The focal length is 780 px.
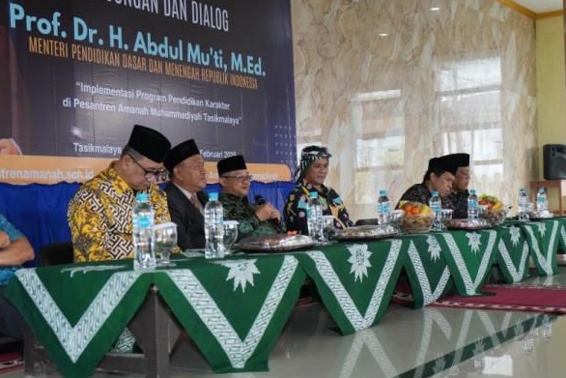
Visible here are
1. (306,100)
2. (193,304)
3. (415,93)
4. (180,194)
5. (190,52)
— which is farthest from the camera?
(415,93)

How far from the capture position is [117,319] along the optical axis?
8.57 ft

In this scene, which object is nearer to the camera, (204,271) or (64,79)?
(204,271)

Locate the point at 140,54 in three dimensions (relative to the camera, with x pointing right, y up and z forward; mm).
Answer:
(-991, 934, 5409)

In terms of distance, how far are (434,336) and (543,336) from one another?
0.49 metres

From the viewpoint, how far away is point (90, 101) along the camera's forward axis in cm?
501

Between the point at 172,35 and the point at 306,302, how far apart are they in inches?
85.6

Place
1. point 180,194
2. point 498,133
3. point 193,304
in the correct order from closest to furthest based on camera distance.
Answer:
point 193,304 → point 180,194 → point 498,133

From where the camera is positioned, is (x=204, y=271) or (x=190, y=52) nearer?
(x=204, y=271)

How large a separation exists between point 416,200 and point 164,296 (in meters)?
3.36

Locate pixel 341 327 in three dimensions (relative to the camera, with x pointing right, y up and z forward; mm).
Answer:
(270, -638, 3589)

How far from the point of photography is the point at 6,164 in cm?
443

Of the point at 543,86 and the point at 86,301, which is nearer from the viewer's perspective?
the point at 86,301

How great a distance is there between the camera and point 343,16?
823 cm

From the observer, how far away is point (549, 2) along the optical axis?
12.6m

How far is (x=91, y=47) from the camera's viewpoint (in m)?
5.03

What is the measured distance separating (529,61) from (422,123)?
172 inches

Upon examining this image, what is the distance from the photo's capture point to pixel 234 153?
620 cm

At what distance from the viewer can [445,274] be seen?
4.51 m

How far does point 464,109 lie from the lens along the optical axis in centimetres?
1109

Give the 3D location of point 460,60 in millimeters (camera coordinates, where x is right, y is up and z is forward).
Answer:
(2492, 1806, 10925)

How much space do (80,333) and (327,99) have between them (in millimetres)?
5555

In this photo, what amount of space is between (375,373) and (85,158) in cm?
274
